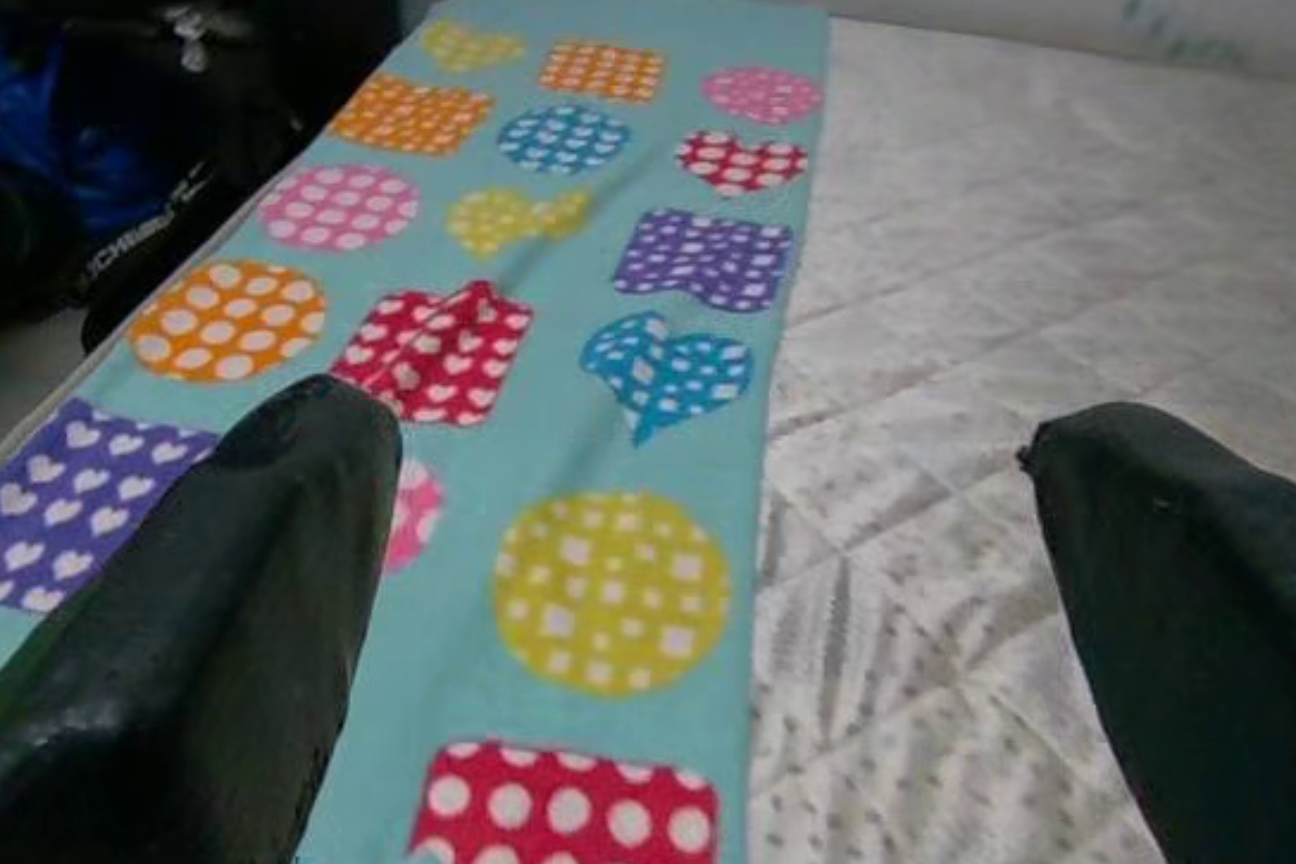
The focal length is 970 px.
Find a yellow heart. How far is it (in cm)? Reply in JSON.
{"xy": [460, 48], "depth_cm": 107.6}
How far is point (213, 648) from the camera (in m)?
0.060
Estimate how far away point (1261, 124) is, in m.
1.116
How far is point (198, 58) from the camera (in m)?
1.137
